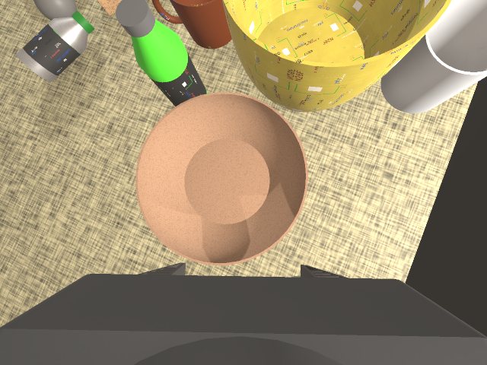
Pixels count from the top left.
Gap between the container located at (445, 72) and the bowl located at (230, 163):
6 inches
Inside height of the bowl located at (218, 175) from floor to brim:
2 inches
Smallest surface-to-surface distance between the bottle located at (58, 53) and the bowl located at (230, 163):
9 inches
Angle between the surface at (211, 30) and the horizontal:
84°
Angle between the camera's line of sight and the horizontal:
81°
